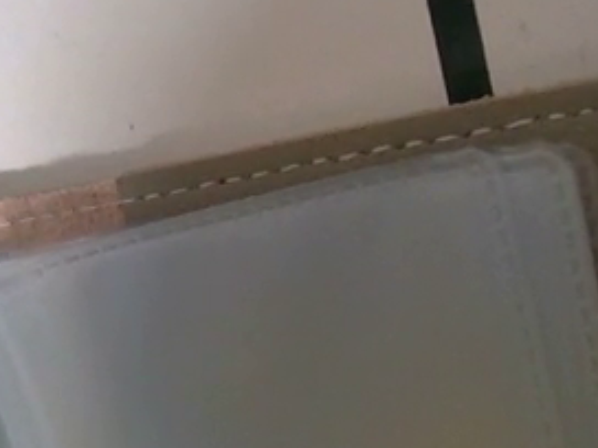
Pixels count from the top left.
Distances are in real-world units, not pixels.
How far are the spot at pixel column 469, row 356 and the spot at pixel column 141, row 97 from each other? A rough figure will do. Use a full sentence.
Measured in 3D, the distance from the spot at pixel column 469, row 356 to the spot at pixel column 141, row 97 is 4 cm.
How far are the spot at pixel column 119, row 73 and the spot at pixel column 198, row 389 from each other? A rough figure will do. Use a full sentence.
Measured in 3D, the distance from the spot at pixel column 119, row 73 to the spot at pixel column 198, row 389 is 3 cm.
How far are the spot at pixel column 157, row 161 and the spot at pixel column 416, row 214 from each other? A rough figure will do. Use a full sentence.
Measured in 3D, the distance from the spot at pixel column 157, row 161 to the spot at pixel column 416, row 214 is 3 cm.
Give the depth of the spot at pixel column 198, row 389 relative to the camera. A rough figure will do. Use a full sentence.
The spot at pixel column 198, row 389 appears at a camera distance of 9 cm.
Depth estimate for the spot at pixel column 469, row 356, please. A rough figure will do. Use a full sentence.
In camera coordinates, the spot at pixel column 469, row 356 has a depth of 8 cm.
In this picture, how far from the camera is the spot at pixel column 416, row 214? A rough figure will do. Use a full sentence.
Along the camera's viewing axis, the spot at pixel column 416, row 214 is 8 cm out.
How far off is the spot at pixel column 157, row 161 from whoever took this picture? A rough figure will do. Use a full sentence.
The spot at pixel column 157, row 161 has a depth from the camera of 9 cm.
